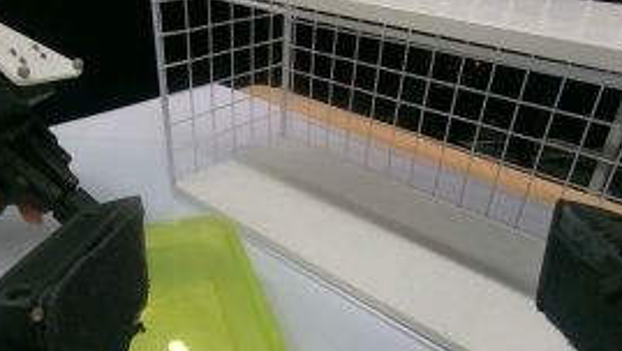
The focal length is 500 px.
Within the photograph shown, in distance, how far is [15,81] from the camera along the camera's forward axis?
29.5 centimetres

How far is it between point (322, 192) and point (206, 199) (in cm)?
10.5

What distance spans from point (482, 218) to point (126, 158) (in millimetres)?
364

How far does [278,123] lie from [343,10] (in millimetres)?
337

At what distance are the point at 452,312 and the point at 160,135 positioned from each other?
1.313ft

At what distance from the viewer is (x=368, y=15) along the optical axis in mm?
298

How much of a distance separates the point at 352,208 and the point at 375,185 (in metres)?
0.050

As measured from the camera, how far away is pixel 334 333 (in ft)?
1.076

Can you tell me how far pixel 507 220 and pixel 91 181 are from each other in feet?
1.293

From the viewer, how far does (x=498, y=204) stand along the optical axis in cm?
47.8

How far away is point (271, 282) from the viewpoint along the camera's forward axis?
0.370m

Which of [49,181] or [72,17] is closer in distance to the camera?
[49,181]

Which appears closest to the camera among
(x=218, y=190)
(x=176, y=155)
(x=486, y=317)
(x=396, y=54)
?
(x=486, y=317)

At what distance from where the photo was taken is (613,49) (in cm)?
22.3

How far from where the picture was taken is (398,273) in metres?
0.366

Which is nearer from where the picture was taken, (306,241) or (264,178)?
(306,241)

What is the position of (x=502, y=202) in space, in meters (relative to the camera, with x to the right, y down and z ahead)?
(0.183, 0.026, 0.486)

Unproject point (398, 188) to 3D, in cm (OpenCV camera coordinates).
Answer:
(8.3, 1.3, 48.0)

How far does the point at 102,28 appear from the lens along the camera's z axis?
893 mm

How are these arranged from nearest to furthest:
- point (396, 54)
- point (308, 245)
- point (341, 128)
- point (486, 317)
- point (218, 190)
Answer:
point (486, 317), point (308, 245), point (218, 190), point (341, 128), point (396, 54)

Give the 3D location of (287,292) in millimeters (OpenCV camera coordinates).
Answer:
(-17, 85, 362)

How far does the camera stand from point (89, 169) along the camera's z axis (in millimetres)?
506

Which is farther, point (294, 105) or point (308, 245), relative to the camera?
point (294, 105)
